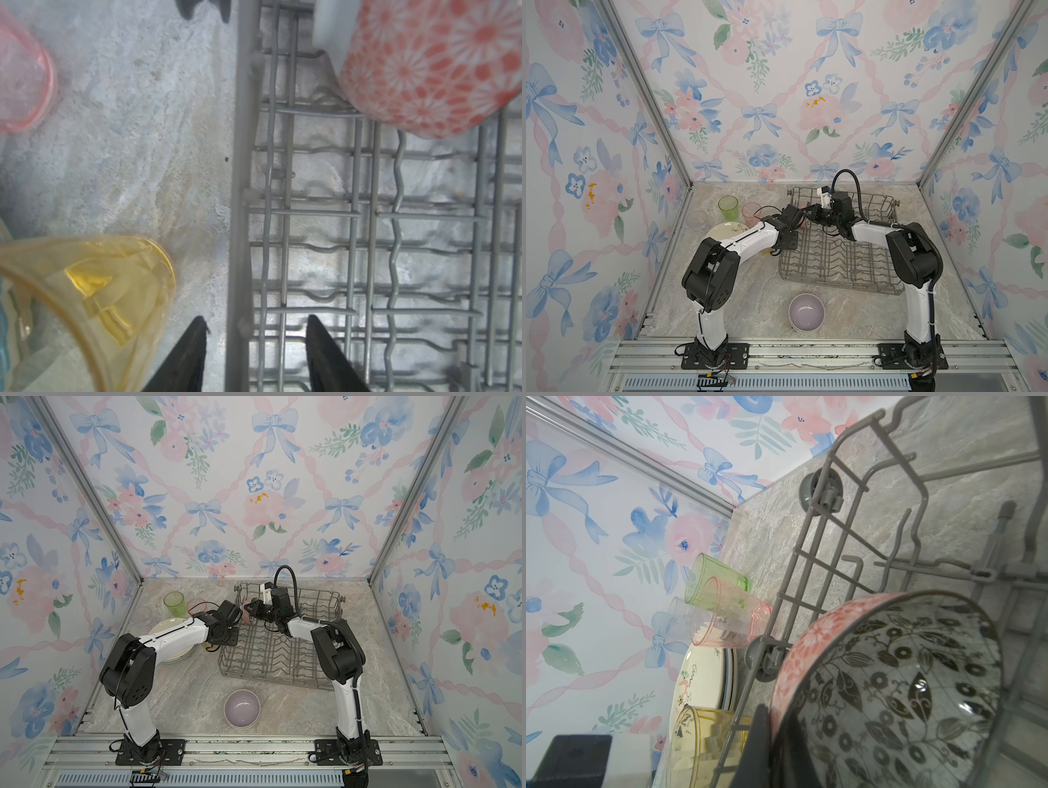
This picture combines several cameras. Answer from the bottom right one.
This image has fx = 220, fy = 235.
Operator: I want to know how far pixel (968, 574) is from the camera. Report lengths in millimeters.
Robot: 147 mm.
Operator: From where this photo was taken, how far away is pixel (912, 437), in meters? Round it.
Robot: 0.21 m.
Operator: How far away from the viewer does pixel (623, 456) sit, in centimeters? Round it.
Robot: 49 cm.
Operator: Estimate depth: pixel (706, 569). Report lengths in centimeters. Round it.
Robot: 33 cm.
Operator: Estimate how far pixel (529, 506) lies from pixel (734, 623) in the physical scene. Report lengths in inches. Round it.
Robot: 21 in.
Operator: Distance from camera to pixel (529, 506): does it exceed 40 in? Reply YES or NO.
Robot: NO.
